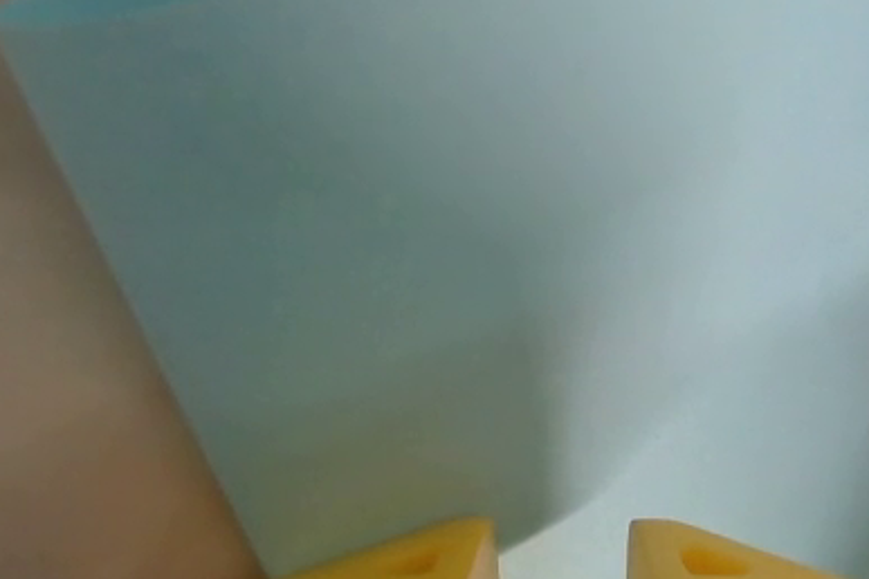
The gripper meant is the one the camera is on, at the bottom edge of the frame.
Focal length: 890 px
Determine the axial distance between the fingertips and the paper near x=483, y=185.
0.01 m.
